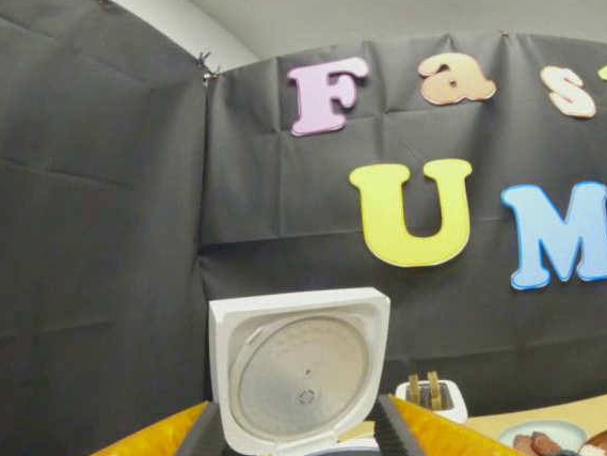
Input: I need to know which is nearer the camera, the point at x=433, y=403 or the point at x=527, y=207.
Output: the point at x=433, y=403
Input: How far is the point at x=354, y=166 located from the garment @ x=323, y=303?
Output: I can't tell, because I don't see any garment.
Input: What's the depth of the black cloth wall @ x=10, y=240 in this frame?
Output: about 21.2 inches
